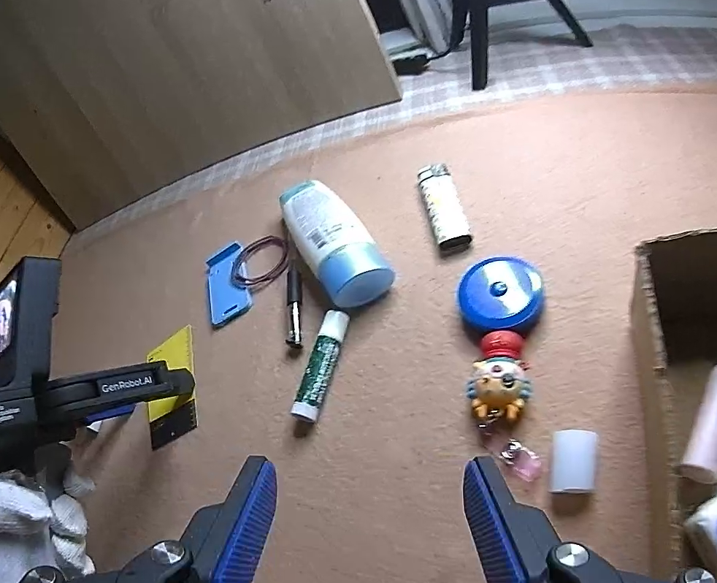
1. Camera distance of the cardboard box at pixel (651, 312)? A rough figure will do.
6 inches
2. Determine whether the wooden board at pixel (177, 27) or the point at (220, 561) is closer to the camera.
The point at (220, 561)
3. The point at (152, 429) is how far from the camera? A rough figure will do.
12 inches
4. is the small white cup at pixel (574, 462) behind the blue round disc at pixel (501, 294) depth-wise
No
5. Any idea how far the lighter at pixel (443, 206) is from the small white cup at pixel (574, 462)? A rough figure will do.
7 inches
